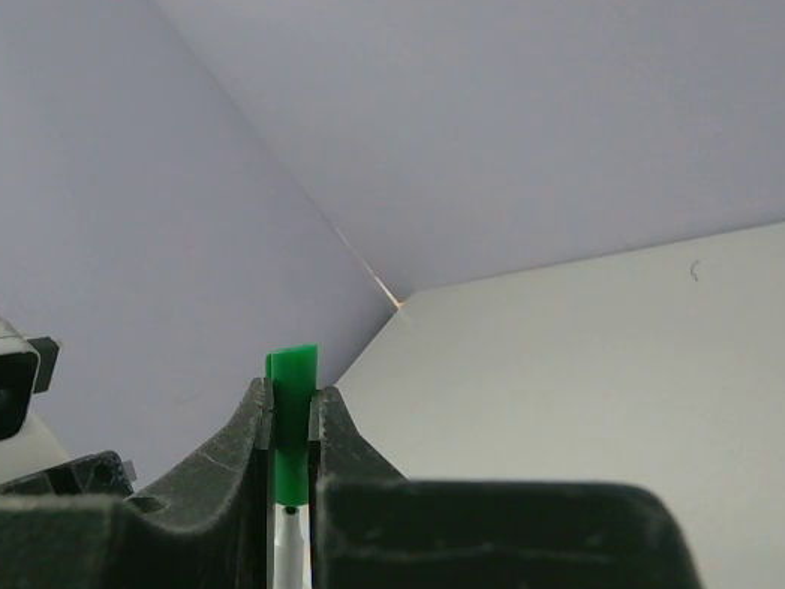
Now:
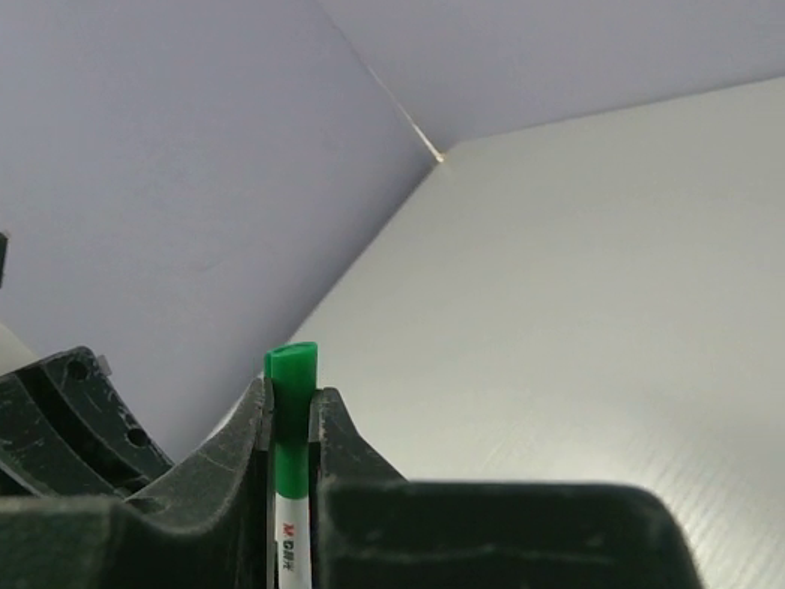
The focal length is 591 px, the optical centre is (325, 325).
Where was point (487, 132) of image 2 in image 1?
[440, 284]
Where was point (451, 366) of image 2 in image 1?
hidden
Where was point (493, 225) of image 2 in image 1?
[448, 361]
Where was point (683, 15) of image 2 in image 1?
[588, 195]
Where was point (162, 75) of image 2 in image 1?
[156, 230]
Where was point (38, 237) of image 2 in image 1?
hidden
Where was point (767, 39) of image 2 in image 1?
[652, 215]
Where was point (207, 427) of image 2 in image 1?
hidden
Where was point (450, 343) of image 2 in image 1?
[414, 465]
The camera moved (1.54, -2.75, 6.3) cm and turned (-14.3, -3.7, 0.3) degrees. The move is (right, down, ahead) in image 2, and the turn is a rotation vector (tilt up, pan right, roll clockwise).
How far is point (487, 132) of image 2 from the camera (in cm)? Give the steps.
In image 1: (440, 284)
Lens distortion: small
Without the rotation = (440, 284) rotated by (14.3, 3.7, -0.3) degrees = (487, 127)
Parallax in y = 127 - 132 = -5 px, too small to triangulate
Depth by eye: about 81.4 cm
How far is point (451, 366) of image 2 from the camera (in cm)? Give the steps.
In image 1: hidden, so can't triangulate
Depth by eye: about 53.4 cm
